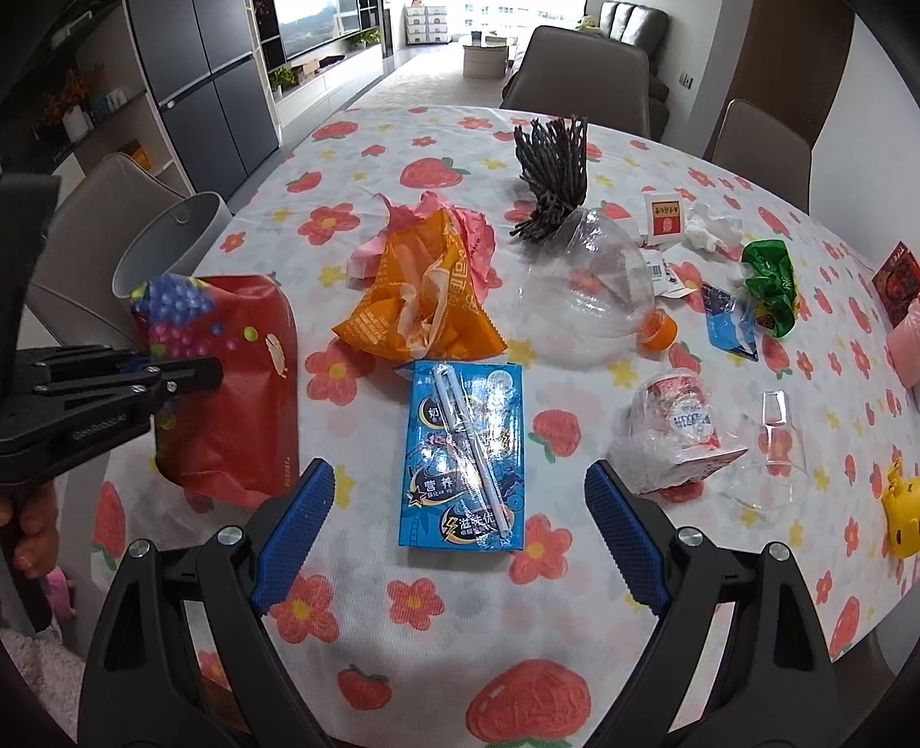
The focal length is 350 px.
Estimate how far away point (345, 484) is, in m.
0.210
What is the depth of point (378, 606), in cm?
17.4
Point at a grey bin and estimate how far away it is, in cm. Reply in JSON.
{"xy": [173, 243], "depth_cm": 44.7}
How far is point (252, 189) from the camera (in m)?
1.668
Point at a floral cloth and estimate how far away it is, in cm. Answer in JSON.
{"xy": [518, 648], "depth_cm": 16.1}
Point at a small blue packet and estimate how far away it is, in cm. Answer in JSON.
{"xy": [464, 447], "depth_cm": 18.2}
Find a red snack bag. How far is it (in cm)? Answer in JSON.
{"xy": [225, 442], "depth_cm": 16.7}
